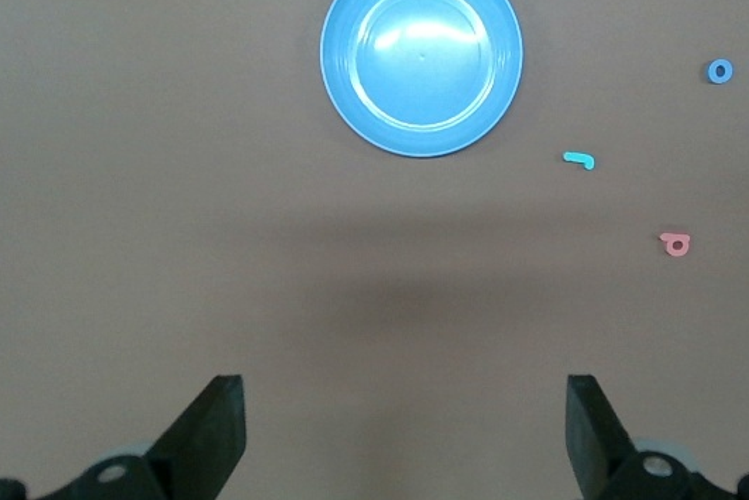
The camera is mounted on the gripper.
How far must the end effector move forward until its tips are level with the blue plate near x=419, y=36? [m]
0.401 metres.

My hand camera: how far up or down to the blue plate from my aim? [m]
Roughly 0.172 metres up.

